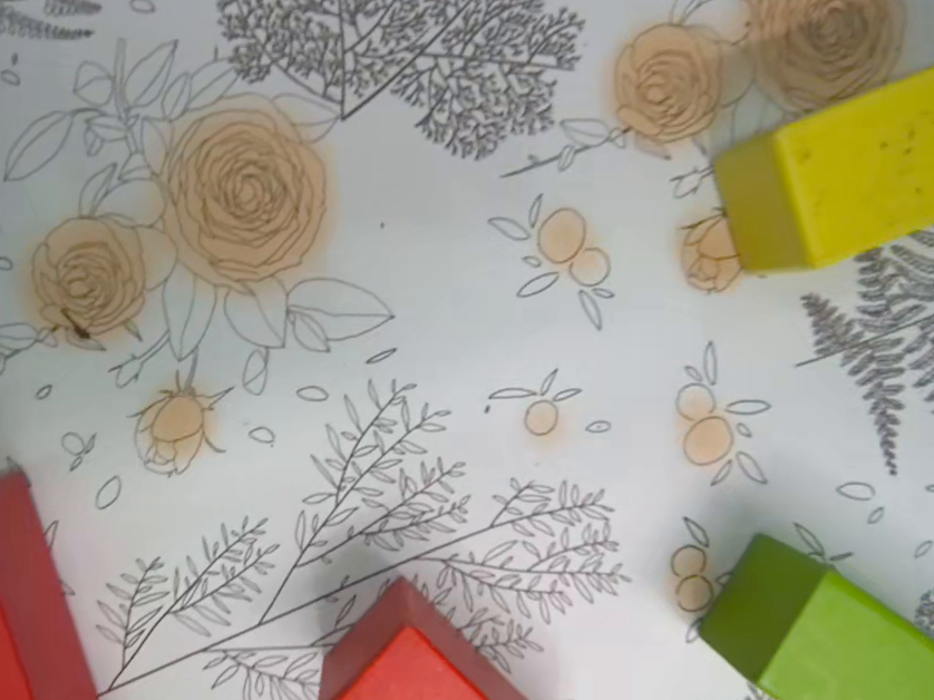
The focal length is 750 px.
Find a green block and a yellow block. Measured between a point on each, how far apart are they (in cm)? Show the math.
Green block: pixel (859, 672), depth ≈ 16.6 cm
Yellow block: pixel (926, 147), depth ≈ 15.8 cm
Difference across the image ≈ 10.7 cm
Depth difference = 16.6 - 15.8 = 0.8 cm
Straight-line distance = √(difference across the image² + depth difference²) = √(10.7² + 0.8²) = 10.7 cm
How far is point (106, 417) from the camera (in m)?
0.183
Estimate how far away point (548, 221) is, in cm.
18.4
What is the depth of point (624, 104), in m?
0.183
